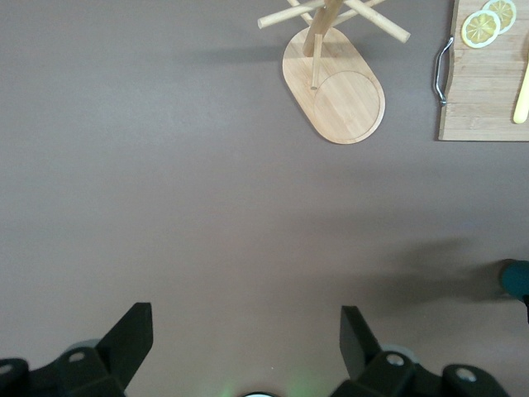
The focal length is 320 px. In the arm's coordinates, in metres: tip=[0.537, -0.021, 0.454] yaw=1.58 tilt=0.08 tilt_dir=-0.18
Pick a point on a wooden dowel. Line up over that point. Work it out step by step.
Wooden dowel: pixel (368, 12)
Going straight down, the gripper lands at: (265, 194)
Error right in the image ≈ 0.111 m
Error up in the image ≈ 0.218 m
Image right, in the arm's axes = (cos(yaw), sin(yaw)) = (cos(1.58), sin(1.58)) = (-0.009, 1.000)
Image up, in the arm's axes = (-sin(yaw), cos(yaw)) = (-1.000, -0.009)
Move = error right × image right + error up × image up = 0.111 × (-0.009, 1.000) + 0.218 × (-1.000, -0.009) = (-0.219, 0.109) m
Target = tip + move = (0.537, -0.021) + (-0.219, 0.109) = (0.318, 0.088) m
Distance to move = √((-0.219)² + 0.109²) = 0.245 m
Lined up to begin with (within 0.02 m)? 0.245 ≥ 0.02, so no
